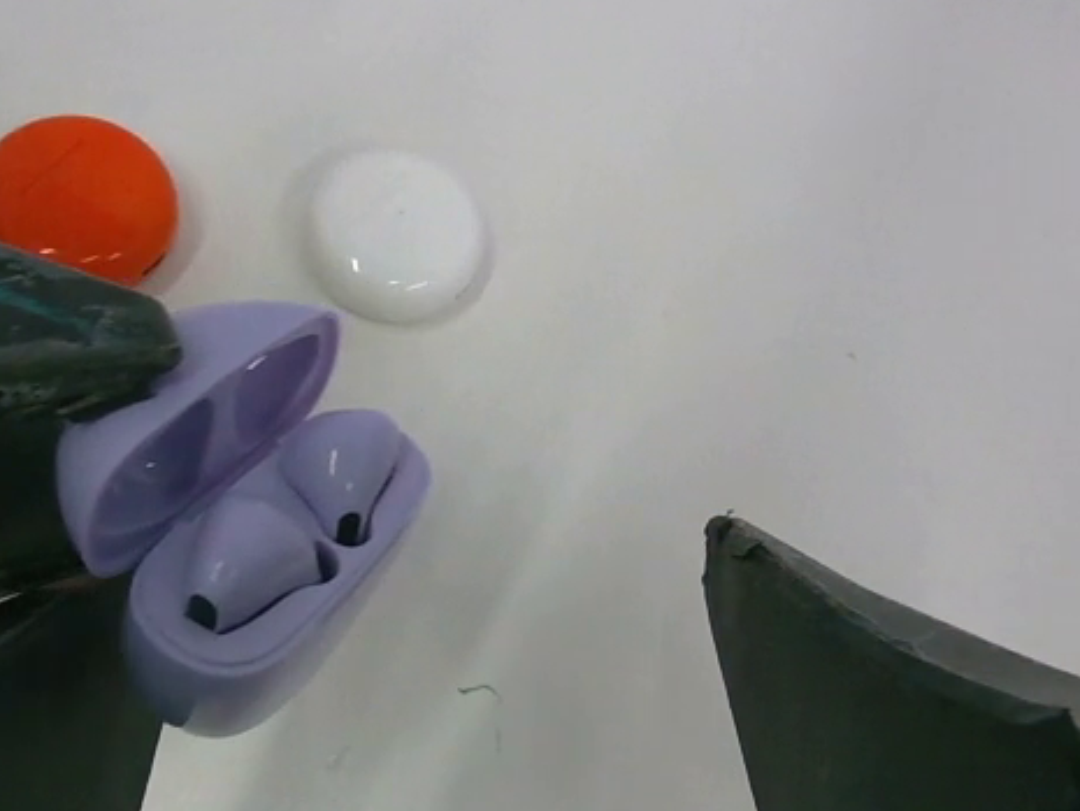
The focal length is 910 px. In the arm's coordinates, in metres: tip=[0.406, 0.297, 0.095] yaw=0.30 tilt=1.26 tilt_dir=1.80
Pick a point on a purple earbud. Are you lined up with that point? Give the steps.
Purple earbud: at (342, 454)
Going straight down, the gripper lands at: (377, 617)
Error right in the picture ≈ -0.020 m
Error up in the picture ≈ 0.003 m
Picture right, in the arm's axes = (cos(yaw), sin(yaw)) = (cos(0.30), sin(0.30)) = (0.955, 0.296)
Picture up, in the arm's axes = (-sin(yaw), cos(yaw)) = (-0.296, 0.955)
Move = error right × picture right + error up × picture up = -0.020 × (0.955, 0.296) + 0.003 × (-0.296, 0.955) = (-0.020, -0.003) m
New position = tip + move = (0.406, 0.297) + (-0.020, -0.003) = (0.386, 0.294) m
Length of the move = √((-0.020)² + (-0.003)²) = 0.02022 m
Lined up (within 0.02 m)? 0.02022 ≥ 0.02, so no
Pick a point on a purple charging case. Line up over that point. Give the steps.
Purple charging case: at (140, 475)
Going straight down, the gripper lands at: (377, 617)
Error right in the picture ≈ -0.043 m
Error up in the picture ≈ -0.007 m (as if seen from straight overhead; perspective puts the point's pixel above the landing spot)
Picture right, in the arm's axes = (cos(yaw), sin(yaw)) = (cos(0.30), sin(0.30)) = (0.955, 0.296)
Picture up, in the arm's axes = (-sin(yaw), cos(yaw)) = (-0.296, 0.955)
Move = error right × picture right + error up × picture up = -0.043 × (0.955, 0.296) + (-0.007) × (-0.296, 0.955) = (-0.039, -0.019) m
New position = tip + move = (0.406, 0.297) + (-0.039, -0.019) = (0.367, 0.278) m
Length of the move = √((-0.039)² + (-0.019)²) = 0.043 m
Already lined up (within 0.02 m)? 0.043 ≥ 0.02, so no
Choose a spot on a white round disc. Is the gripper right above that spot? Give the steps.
White round disc: at (398, 242)
Going straight down, the gripper lands at: (377, 617)
Error right in the picture ≈ 0.000 m
Error up in the picture ≈ 0.093 m
Picture right, in the arm's axes = (cos(yaw), sin(yaw)) = (cos(0.30), sin(0.30)) = (0.955, 0.296)
Picture up, in the arm's axes = (-sin(yaw), cos(yaw)) = (-0.296, 0.955)
Move = error right × picture right + error up × picture up = 0.000 × (0.955, 0.296) + 0.093 × (-0.296, 0.955) = (-0.028, 0.089) m
New position = tip + move = (0.406, 0.297) + (-0.028, 0.089) = (0.378, 0.386) m
Length of the move = √((-0.028)² + 0.089²) = 0.093 m
Lined up (within 0.02 m)? 0.093 ≥ 0.02, so no
